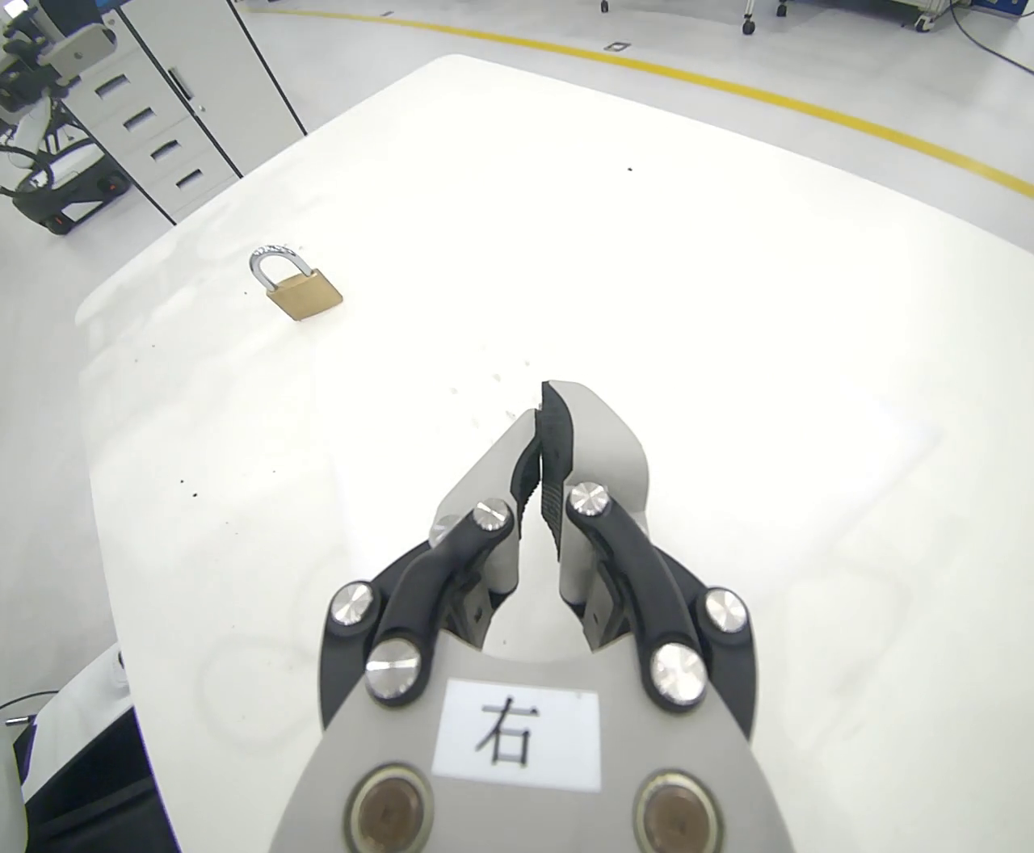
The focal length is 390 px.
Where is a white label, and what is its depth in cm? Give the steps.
Pixel: (497, 733)
Edges: (440, 728), (599, 742)
Size in the image = sqrt((599 - 440)**2 + (742 - 728)**2) = 160 px
True size ~ 2.2 cm
Distance = focal length * true size / size in the image = 390 * 2.2 / 160 = 5.4 cm
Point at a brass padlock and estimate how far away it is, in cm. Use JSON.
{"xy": [303, 294], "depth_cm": 29.7}
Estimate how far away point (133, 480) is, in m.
0.278
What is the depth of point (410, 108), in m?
0.453
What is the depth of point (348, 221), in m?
0.365
